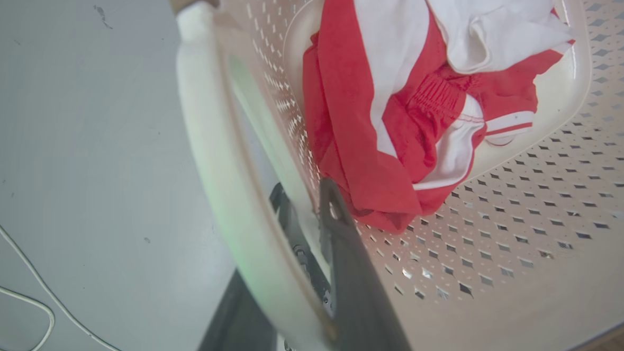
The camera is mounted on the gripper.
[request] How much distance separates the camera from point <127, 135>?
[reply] 40.9 cm
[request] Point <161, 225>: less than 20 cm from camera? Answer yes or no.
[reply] no
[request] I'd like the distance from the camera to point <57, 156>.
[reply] 40.2 cm
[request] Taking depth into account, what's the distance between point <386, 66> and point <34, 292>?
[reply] 66.3 cm
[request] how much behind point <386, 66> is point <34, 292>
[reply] 28.2 cm
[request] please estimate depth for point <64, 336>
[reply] 46.4 cm
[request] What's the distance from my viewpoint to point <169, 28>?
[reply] 37.6 cm
